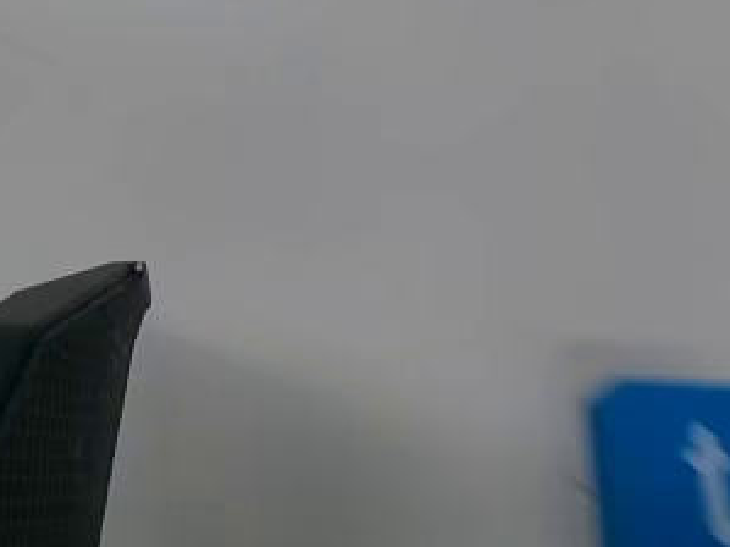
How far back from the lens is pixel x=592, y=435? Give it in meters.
0.142 meters.
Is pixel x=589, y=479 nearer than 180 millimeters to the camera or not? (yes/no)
Yes.
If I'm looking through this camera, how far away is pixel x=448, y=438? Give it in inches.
5.3 inches.
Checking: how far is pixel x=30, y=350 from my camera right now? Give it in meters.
0.074 meters.
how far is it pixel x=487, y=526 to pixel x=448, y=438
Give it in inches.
0.5 inches.
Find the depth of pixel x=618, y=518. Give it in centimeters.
13.4 centimeters.
